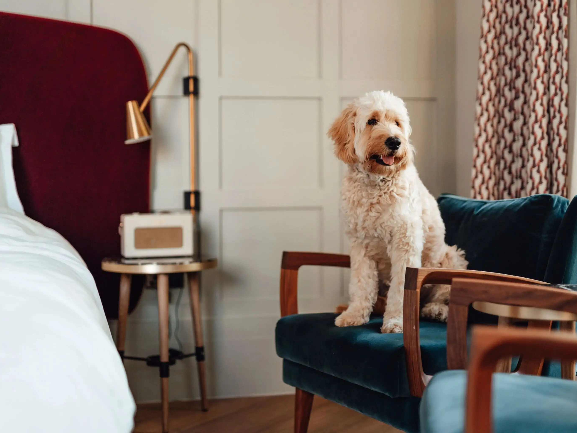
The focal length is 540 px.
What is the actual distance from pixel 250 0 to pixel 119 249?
1503 millimetres

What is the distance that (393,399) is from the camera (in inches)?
61.7

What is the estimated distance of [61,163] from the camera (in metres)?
2.71

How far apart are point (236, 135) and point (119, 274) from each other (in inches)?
37.3

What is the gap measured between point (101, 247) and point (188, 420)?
96 centimetres

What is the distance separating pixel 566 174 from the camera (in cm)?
220

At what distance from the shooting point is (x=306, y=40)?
298 centimetres

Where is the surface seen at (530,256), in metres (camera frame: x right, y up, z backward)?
(0.80, -0.13, -1.78)

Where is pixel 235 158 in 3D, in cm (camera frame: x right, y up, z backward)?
(-29, 32, -293)

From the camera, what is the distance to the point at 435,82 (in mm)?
3110

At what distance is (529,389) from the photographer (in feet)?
3.28

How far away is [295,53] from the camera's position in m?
2.97

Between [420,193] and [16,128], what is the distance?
1968 millimetres

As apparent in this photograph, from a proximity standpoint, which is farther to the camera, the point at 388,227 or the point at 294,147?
the point at 294,147

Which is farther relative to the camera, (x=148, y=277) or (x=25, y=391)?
(x=148, y=277)

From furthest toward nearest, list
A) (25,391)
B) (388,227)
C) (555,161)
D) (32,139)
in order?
(32,139)
(555,161)
(388,227)
(25,391)

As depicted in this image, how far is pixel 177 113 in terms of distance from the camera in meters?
2.87

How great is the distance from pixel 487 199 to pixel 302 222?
966mm

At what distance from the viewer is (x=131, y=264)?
7.70ft

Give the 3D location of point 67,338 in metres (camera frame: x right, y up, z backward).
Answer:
(-0.49, -0.27, -1.21)

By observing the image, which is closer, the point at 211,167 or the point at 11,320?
the point at 11,320

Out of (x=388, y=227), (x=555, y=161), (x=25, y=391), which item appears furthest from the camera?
(x=555, y=161)

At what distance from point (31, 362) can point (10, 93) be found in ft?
6.51
